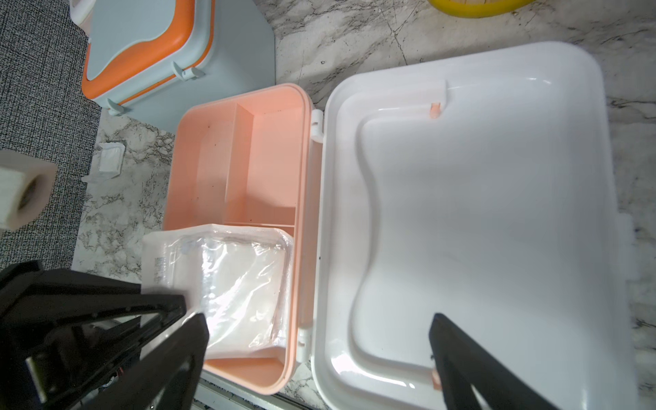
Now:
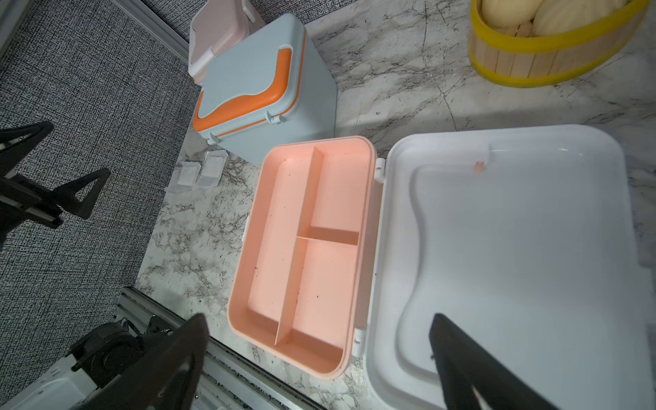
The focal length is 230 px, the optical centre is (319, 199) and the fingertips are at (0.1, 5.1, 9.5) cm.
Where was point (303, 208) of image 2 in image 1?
[230, 184]
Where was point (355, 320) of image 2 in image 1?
[298, 318]
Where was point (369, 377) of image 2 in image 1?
[318, 381]
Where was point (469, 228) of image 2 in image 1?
[427, 188]
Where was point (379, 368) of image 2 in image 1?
[331, 366]
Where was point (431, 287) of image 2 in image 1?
[386, 266]
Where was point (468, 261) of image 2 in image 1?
[427, 229]
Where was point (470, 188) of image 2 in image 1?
[426, 138]
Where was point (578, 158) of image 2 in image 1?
[548, 87]
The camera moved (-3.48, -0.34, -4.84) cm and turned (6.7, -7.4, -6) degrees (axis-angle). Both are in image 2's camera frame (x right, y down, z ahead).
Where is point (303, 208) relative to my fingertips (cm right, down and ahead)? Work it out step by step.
Match in image 1: (230, 184)
Lens distortion: small
Corrected for the turn = (230, 184) rotated by (-6.7, 7.4, 6) degrees = (263, 204)
Disparity in x = 263 − 303 = -40 px
Pixels from centre = 263 − 319 = -56 px
Depth = (focal length × move right − pixels from centre × move ahead) / disparity = (230 × (-3.48) − (-56) × (-4.84)) / (-40) = (-800.4 − 271.04) / (-40) = -1071.44 / (-40) = 26.8 cm
Right of the camera = (x − centre x) × depth / focal length = (303 − 319) × 26.8 / 230 = -1.9 cm
Down from the camera = (y − centre y) × depth / focal length = (208 − 199) × 26.8 / 230 = 1.0 cm
Offset = (right, down, depth) − fingertips = (-1.9, 1.0, 26.8) − (0.1, 5.1, 9.5) = (-2.0, -4.1, 17.3) cm
Between the fingers? no
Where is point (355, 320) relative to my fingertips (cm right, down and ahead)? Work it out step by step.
Match in image 1: (298, 318)
Lens distortion: small
Corrected for the turn = (298, 318) rotated by (-6.7, 7.4, 6) degrees = (313, 352)
Disparity in x = 313 − 355 = -42 px
Pixels from centre = 313 − 319 = -6 px
Depth = (focal length × move right − pixels from centre × move ahead) / disparity = (230 × (-3.48) − (-6) × (-4.84)) / (-42) = (-800.4 − 29.04) / (-42) = -829.44 / (-42) = 19.7 cm
Right of the camera ≈ 3.1 cm
Down from the camera ≈ 9.7 cm
Offset = (right, down, depth) − fingertips = (3.1, 9.7, 19.7) − (0.1, 5.1, 9.5) = (3.0, 4.6, 10.2) cm
Between the fingers? no
